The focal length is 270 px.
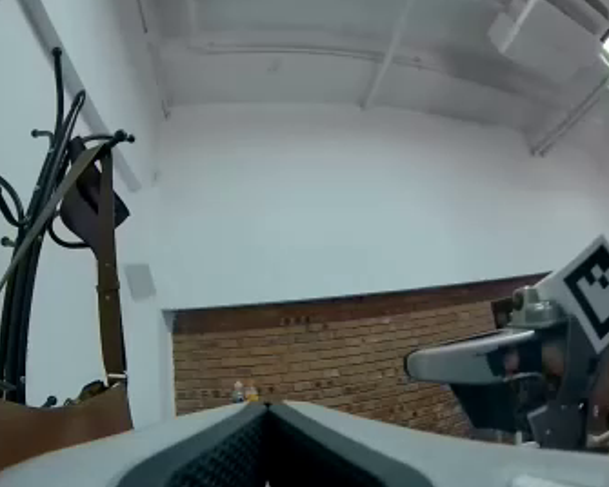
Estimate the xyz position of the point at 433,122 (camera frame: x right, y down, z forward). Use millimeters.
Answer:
(1324, -1235, 2638)

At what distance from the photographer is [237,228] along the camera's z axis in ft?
5.819

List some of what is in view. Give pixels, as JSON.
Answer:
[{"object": "bag", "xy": [29, 424]}]

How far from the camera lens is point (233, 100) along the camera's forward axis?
223.9cm

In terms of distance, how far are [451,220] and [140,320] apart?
92.78 inches

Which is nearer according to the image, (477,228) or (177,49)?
(177,49)

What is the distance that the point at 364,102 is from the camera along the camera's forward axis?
2.477 meters

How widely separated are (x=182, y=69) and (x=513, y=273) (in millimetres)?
3154

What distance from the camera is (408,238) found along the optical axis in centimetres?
199.2

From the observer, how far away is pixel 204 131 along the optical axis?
205.5 cm

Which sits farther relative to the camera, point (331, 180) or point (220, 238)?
point (331, 180)

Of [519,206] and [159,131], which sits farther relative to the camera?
[519,206]

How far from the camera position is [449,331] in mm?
1870

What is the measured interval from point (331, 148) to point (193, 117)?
117.3cm

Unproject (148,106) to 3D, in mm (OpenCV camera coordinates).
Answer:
(-1046, -979, 1627)

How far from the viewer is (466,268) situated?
2.015 m

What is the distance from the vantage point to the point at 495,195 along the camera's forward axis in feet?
7.909

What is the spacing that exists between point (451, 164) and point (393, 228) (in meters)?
1.045
